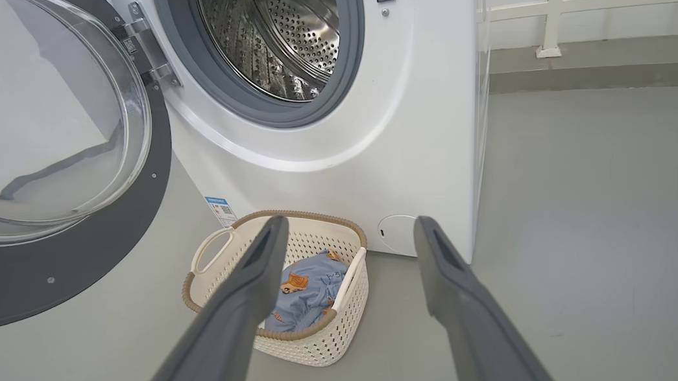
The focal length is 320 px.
(1) From where the camera stands, is the white railing at pixel (548, 5) or the clothes at pixel (306, 291) closer?
Solution: clothes
(2) Depth to the basket at pixel (328, 343), please. Give it in millimetres. Leave out the unit.
Solution: 436
(3) From the camera, how far is the spot at pixel (511, 89)? Give it in millimetres. Leave out the unit.
Solution: 1032
(4) Compare the blue sticker at pixel (221, 208) with the spot at pixel (361, 159): which one is closer to the camera?
Solution: spot at pixel (361, 159)
(5) Is the spot at pixel (451, 2) less than 180 mm out from the lens?
Solution: no
(6) The clothes at pixel (306, 291) and the blue sticker at pixel (221, 208): distance? Give it in millimetres. Leave out the unit.
Solution: 367
